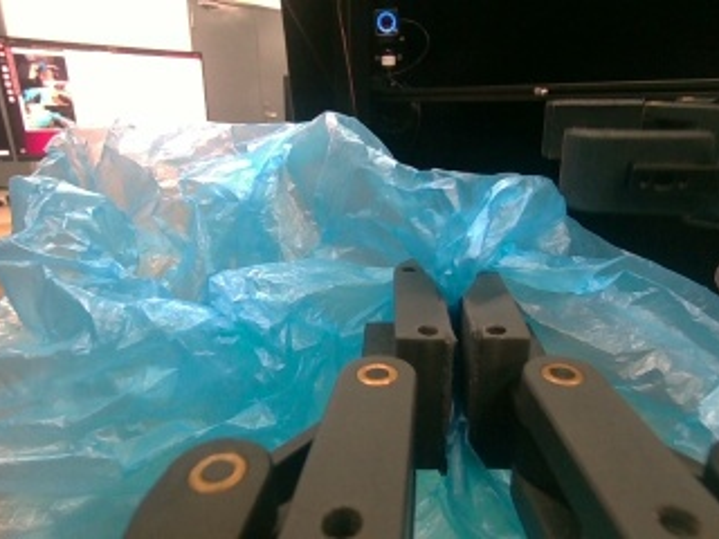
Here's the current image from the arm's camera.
1. What's the range from the camera to point (x=452, y=120)?
a: 54 in
b: 16 in
c: 102 in
d: 29 in
a
2. Assess if point (x=448, y=117) is at a larger distance from the camera than point (x=675, y=147).
a: Yes
b: No
a
3. Which is nearer in depth, point (x=342, y=93) or point (x=376, y=302)?
a: point (x=376, y=302)
b: point (x=342, y=93)
a
4. Any idea how far point (x=286, y=252) is from point (x=448, y=117)?
a: 18 in
b: 53 in
c: 30 in
b
5. Camera distance of point (x=286, y=252)?
a: 3 in
b: 12 in
c: 6 in
c
